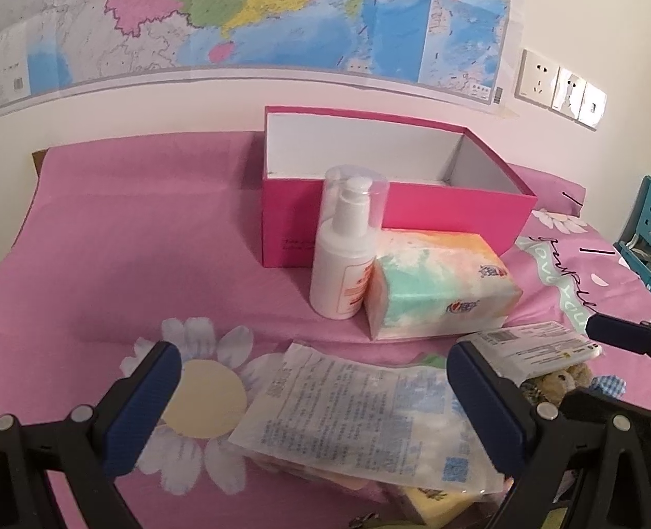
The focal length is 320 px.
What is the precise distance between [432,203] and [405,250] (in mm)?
57

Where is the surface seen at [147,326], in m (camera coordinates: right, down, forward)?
(-0.139, 0.049, 0.220)

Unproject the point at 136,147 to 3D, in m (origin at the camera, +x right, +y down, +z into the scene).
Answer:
(-0.272, -0.168, 0.381)

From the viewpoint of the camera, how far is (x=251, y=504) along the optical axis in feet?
0.457

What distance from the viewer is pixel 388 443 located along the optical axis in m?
0.158

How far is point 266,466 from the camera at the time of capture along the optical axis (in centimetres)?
16.0

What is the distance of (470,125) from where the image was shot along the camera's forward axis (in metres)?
0.432

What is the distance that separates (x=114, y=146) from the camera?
1.231 ft

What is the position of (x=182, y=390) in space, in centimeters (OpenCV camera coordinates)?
(-9.6, 8.6, 18.7)

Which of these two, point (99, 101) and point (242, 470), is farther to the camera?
point (99, 101)

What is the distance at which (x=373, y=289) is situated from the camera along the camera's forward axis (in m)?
0.241

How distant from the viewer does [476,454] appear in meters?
0.148

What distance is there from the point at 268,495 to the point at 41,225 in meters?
0.416

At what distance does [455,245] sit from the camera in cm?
25.7

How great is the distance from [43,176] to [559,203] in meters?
0.924

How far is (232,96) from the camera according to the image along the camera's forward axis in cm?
37.8

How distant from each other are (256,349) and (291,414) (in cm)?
5.9

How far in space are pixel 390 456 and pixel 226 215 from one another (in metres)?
0.296

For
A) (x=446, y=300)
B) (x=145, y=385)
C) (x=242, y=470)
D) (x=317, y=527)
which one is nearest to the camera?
(x=145, y=385)

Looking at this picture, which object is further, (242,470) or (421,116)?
(421,116)

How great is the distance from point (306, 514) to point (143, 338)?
170mm

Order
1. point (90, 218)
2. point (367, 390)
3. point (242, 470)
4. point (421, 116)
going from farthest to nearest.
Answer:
point (421, 116) > point (90, 218) > point (367, 390) > point (242, 470)

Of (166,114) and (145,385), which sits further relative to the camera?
(166,114)
